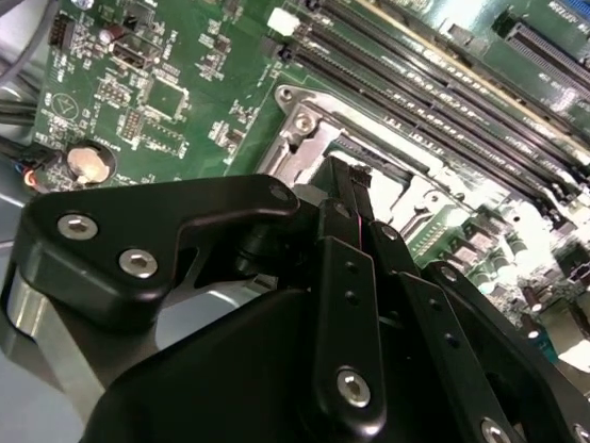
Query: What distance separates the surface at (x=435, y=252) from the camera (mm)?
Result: Approximately 218 mm.
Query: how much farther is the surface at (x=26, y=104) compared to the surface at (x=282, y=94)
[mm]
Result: Approximately 30 mm.
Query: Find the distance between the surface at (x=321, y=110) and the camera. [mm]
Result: Approximately 177 mm.
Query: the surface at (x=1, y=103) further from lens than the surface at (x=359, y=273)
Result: Yes.
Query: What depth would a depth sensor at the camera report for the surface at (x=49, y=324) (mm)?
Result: Approximately 72 mm.
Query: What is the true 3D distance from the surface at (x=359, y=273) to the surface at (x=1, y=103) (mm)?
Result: Approximately 207 mm.
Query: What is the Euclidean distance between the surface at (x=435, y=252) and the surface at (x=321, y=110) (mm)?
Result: Approximately 98 mm.
